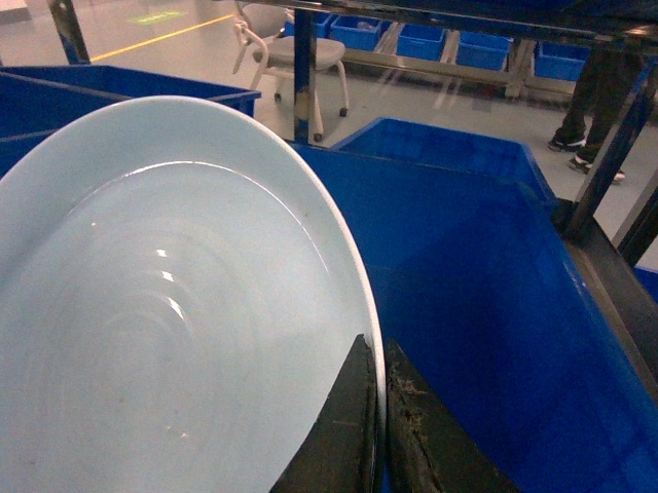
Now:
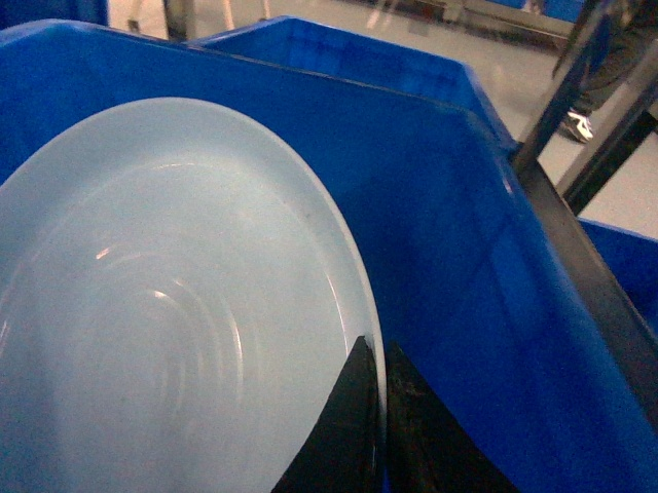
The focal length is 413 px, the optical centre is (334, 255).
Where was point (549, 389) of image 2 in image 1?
[565, 322]
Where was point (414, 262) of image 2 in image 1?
[489, 285]
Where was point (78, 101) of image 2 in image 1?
hidden
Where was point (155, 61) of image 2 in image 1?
[326, 162]
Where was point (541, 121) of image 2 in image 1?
[592, 185]
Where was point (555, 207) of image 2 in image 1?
[608, 254]
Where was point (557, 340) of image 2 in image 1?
[569, 297]
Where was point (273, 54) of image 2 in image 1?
[374, 146]
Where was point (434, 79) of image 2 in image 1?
[498, 156]
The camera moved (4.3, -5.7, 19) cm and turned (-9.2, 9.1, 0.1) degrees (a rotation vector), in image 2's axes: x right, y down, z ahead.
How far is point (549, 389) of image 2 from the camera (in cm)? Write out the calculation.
Same point in image 1: (565, 322)
Lens distortion: small
Without the rotation = (565, 322) rotated by (9.2, -9.1, -0.1) degrees = (483, 252)
Shift in y = 252 - 389 = -137 px
Pixels from centre = 252 - 255 = -3 px
Depth = (focal length * move down - pixels from centre * move ahead) / shift = (413 * (-5.7) - (-3) * 19) / (-137) = (-2354.1 - (-57)) / (-137) = -2297.1 / (-137) = 16.8 cm
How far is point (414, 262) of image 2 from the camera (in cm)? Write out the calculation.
Same point in image 1: (489, 285)
Lens distortion: small
Without the rotation = (489, 285) rotated by (9.2, -9.1, -0.1) degrees = (418, 218)
Shift in y = 218 - 262 = -44 px
Pixels from centre = 218 - 255 = -37 px
Depth = (focal length * move down - pixels from centre * move ahead) / shift = (413 * (-5.7) - (-37) * 19) / (-44) = (-2354.1 - (-703)) / (-44) = -1651.1 / (-44) = 37.5 cm
